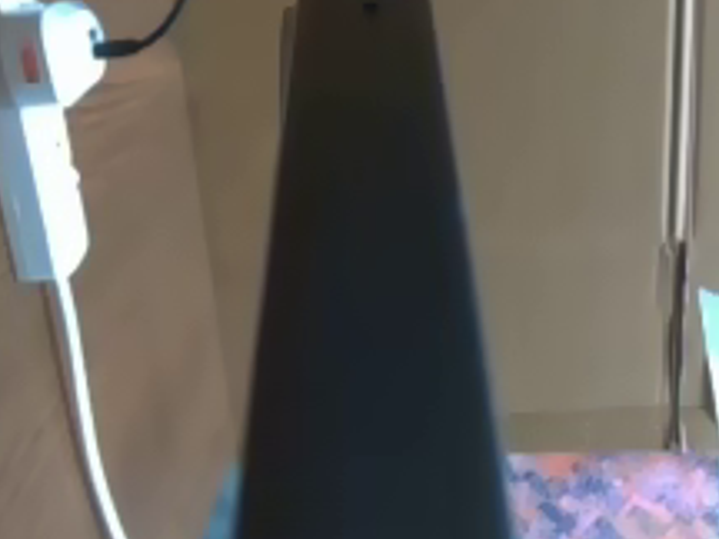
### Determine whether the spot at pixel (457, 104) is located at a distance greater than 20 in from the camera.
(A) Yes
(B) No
(A)

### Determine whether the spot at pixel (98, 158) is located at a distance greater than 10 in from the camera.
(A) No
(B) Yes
(B)

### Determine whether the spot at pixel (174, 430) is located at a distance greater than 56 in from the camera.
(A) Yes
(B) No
(B)

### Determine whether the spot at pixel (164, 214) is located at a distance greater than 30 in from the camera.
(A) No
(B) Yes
(B)

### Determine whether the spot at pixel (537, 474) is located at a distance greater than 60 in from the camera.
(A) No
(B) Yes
(A)

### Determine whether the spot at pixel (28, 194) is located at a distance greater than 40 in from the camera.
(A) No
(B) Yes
(A)

